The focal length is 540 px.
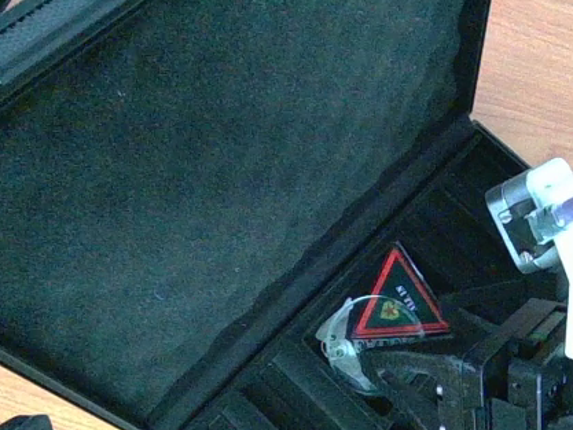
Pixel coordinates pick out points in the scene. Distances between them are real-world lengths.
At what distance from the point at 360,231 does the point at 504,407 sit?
0.14 metres

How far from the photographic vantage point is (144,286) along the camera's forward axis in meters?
0.23

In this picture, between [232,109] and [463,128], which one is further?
[463,128]

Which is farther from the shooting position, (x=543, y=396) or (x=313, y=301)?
(x=313, y=301)

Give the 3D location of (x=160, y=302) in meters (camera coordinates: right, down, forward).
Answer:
(-0.058, 0.040, 0.245)

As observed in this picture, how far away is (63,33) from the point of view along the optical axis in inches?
5.64

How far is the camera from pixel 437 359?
22.7cm

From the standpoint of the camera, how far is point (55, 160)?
168mm

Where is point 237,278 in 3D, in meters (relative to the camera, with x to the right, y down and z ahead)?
(-0.026, 0.034, 0.284)

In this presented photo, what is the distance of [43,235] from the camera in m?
0.18

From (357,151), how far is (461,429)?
15.9 centimetres

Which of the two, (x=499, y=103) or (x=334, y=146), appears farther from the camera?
(x=499, y=103)

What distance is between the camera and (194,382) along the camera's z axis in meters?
0.29

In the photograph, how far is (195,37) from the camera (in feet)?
0.60

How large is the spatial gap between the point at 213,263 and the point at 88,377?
0.08 metres

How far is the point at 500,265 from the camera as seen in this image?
1.177ft

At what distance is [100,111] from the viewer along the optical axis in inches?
6.72

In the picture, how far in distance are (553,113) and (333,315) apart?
245 millimetres

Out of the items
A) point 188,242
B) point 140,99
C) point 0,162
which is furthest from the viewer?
point 188,242

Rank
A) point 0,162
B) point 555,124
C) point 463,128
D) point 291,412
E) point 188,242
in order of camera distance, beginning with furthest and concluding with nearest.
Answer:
1. point 555,124
2. point 463,128
3. point 291,412
4. point 188,242
5. point 0,162

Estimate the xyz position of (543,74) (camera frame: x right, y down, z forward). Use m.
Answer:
(0.207, -0.112, 0.434)

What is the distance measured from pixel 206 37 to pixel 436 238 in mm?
235

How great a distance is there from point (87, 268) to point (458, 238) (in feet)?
0.83
